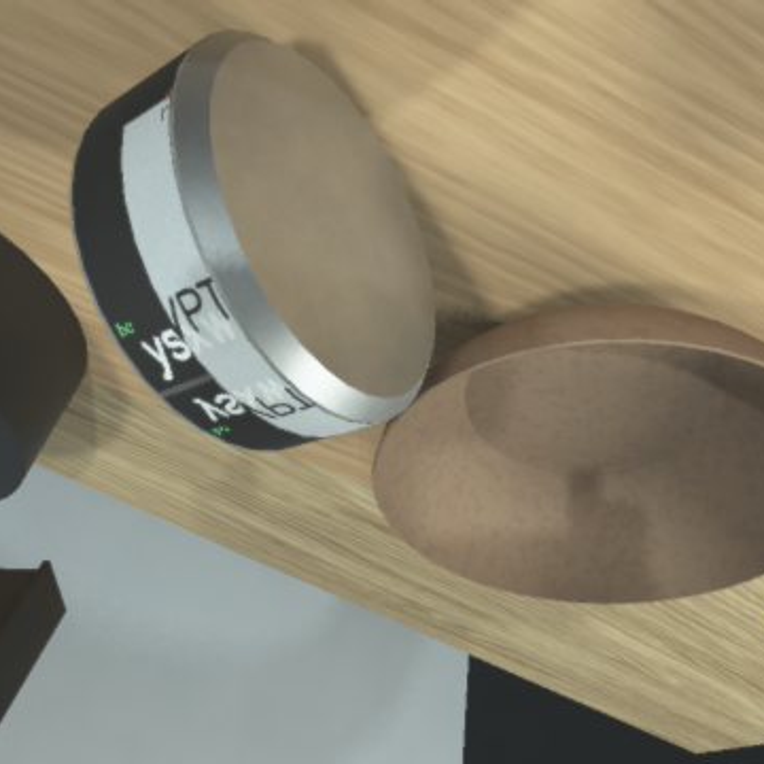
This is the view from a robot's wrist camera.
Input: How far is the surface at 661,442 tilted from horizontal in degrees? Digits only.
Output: 0
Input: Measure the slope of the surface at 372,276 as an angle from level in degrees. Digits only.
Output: 90
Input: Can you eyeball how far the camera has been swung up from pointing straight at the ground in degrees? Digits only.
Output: 49
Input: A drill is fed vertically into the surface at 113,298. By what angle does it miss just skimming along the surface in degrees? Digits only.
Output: 56
